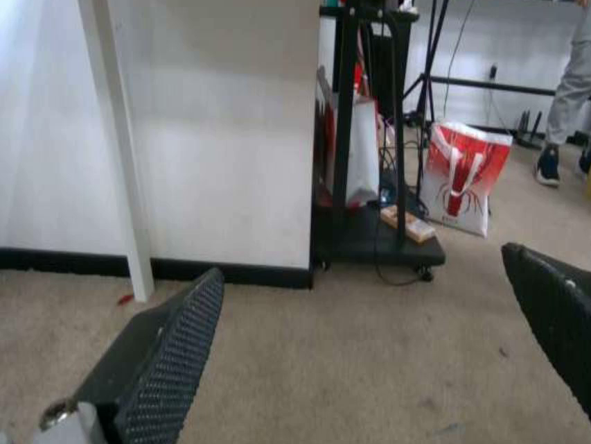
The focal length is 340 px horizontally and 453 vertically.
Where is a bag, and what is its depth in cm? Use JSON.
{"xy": [468, 157], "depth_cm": 126.3}
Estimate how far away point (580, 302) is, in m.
0.08
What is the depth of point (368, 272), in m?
1.06
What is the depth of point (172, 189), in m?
0.85
